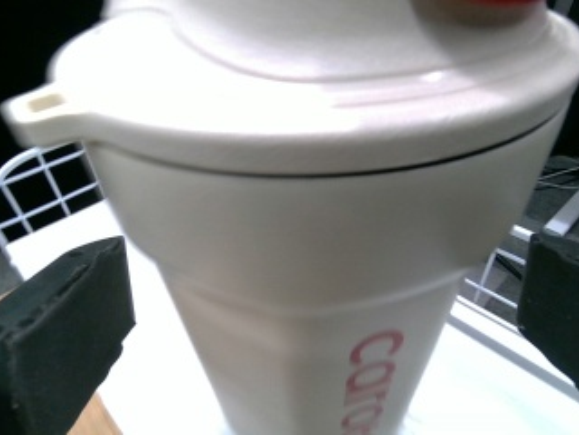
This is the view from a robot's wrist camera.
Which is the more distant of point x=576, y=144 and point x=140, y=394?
Point x=576, y=144

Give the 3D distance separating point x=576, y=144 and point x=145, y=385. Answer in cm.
About 219.5 centimeters

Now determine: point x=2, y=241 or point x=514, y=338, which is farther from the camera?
Point x=2, y=241

